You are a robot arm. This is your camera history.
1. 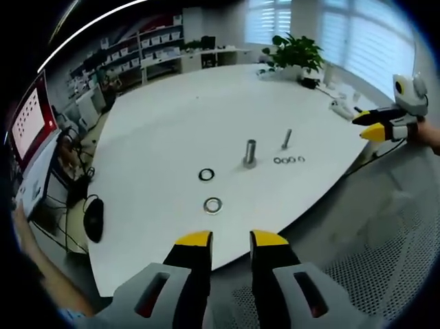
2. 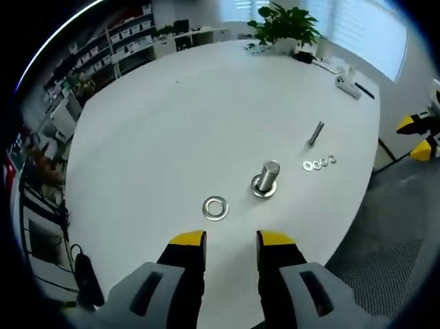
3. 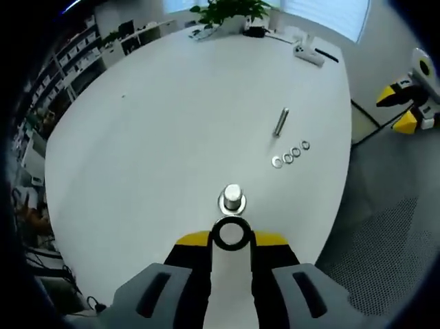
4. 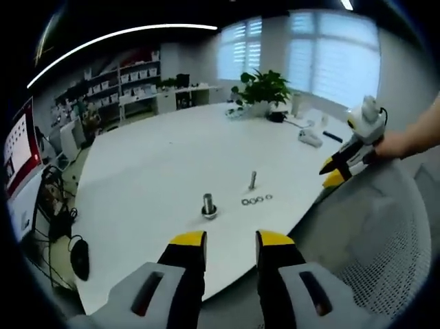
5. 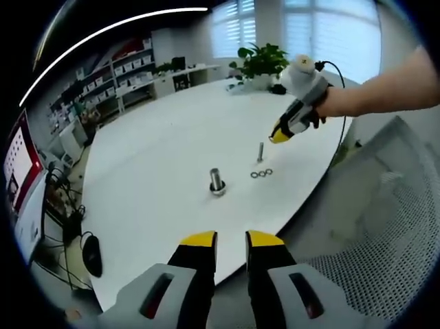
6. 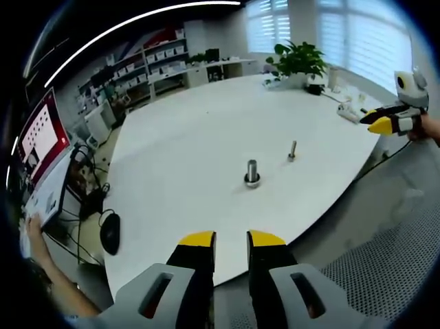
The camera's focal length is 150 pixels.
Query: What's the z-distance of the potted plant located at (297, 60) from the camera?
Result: 64.6cm
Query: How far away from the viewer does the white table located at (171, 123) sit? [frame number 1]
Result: 45.3cm
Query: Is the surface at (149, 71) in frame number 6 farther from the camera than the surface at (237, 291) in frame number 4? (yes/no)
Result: yes
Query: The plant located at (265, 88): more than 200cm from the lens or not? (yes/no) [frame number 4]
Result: no
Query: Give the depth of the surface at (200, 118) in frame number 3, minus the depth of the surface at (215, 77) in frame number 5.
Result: -266.3cm
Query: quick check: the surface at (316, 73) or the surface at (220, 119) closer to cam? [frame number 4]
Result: the surface at (220, 119)
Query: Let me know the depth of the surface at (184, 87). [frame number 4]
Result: 318.2cm
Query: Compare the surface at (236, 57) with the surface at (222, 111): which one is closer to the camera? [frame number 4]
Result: the surface at (222, 111)
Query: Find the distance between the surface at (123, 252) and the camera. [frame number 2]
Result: 15.8cm
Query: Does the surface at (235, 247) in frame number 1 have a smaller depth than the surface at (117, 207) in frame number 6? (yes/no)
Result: yes
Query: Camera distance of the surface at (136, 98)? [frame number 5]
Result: 375.0cm
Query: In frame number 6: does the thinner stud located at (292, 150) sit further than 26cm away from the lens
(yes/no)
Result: yes
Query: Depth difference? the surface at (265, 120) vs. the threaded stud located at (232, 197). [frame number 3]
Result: 12.4cm
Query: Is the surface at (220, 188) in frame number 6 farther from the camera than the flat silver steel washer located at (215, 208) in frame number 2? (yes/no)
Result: yes
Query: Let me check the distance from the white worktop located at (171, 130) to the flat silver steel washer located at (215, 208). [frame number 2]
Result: 18.9cm
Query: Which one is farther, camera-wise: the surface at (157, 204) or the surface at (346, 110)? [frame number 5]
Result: the surface at (157, 204)
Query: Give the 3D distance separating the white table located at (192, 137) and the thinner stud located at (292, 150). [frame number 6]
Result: 33.0cm
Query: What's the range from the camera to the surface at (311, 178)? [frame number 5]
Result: 33.7cm
